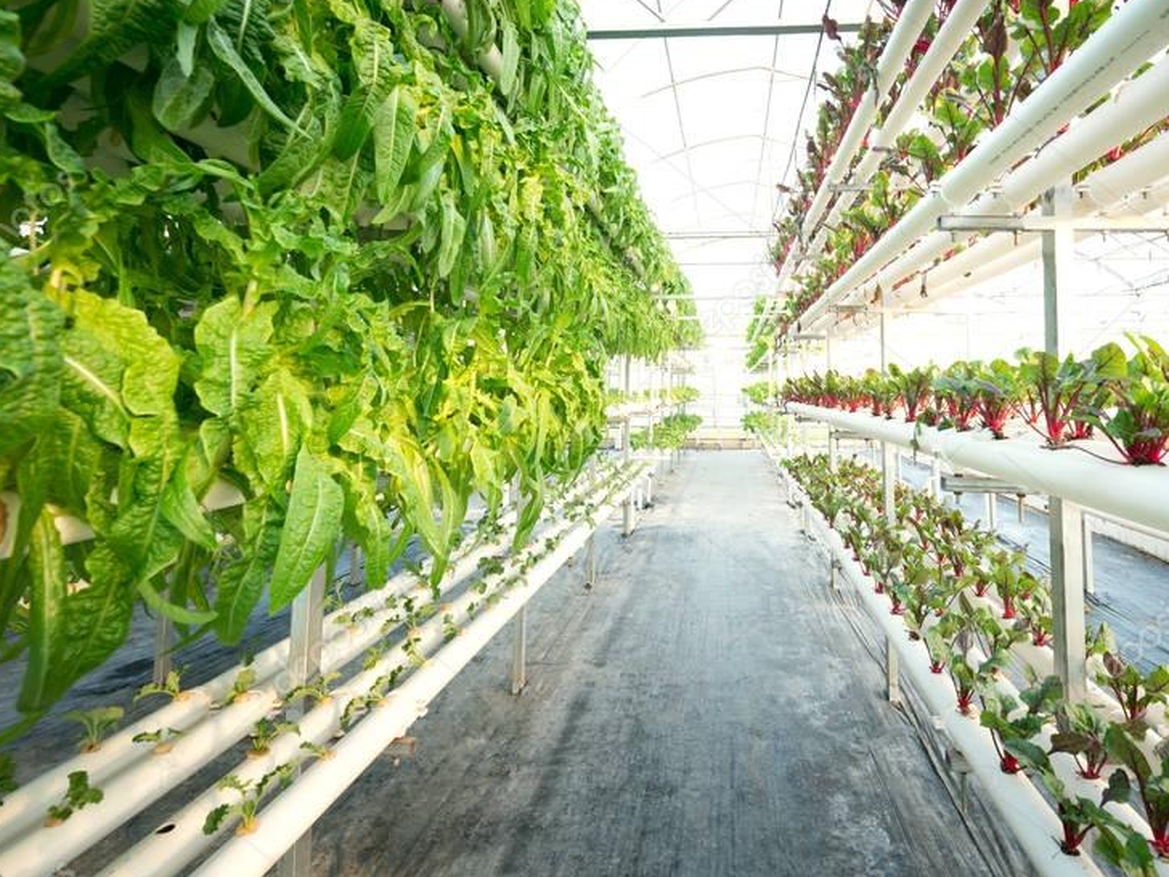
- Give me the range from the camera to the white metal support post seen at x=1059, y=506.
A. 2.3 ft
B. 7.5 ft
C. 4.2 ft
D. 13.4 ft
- C.
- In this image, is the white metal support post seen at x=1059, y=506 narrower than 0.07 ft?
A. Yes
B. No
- B.
